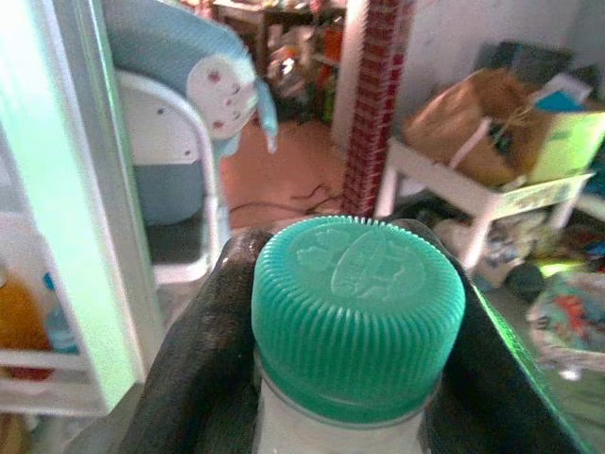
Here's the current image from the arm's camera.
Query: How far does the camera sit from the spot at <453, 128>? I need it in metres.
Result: 1.059 m
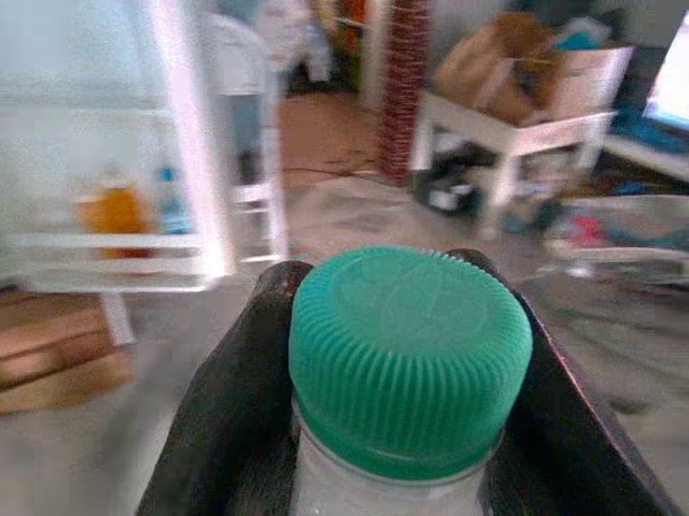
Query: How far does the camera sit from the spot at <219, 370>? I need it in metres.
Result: 0.060 m
